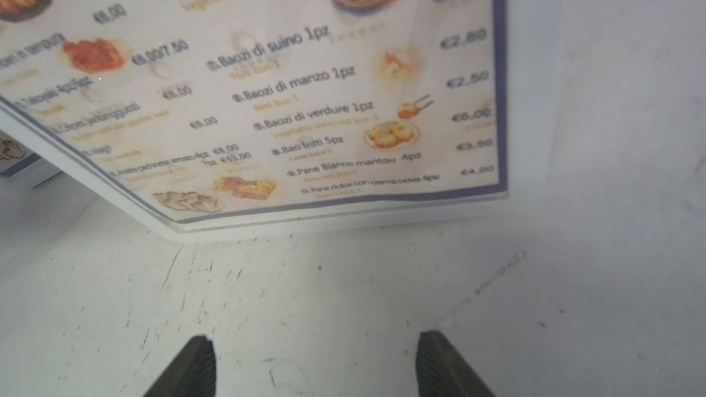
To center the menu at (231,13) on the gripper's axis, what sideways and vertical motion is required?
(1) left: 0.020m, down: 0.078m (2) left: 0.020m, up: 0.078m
(2)
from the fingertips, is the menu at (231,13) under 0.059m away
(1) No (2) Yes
(1)
